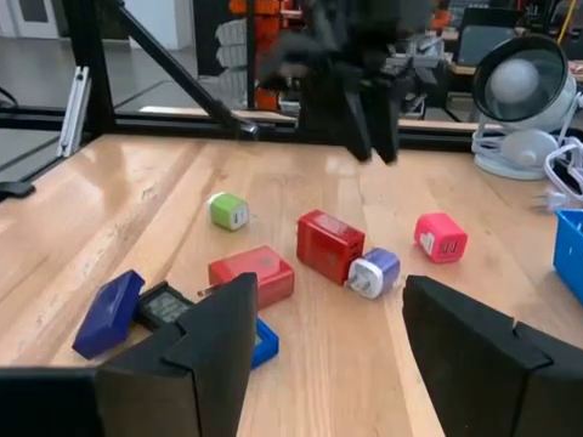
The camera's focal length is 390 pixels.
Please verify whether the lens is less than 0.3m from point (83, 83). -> no
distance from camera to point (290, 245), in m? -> 0.397
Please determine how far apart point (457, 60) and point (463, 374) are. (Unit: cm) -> 232.7
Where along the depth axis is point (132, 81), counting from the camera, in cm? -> 410.6
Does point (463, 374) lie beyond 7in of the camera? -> no
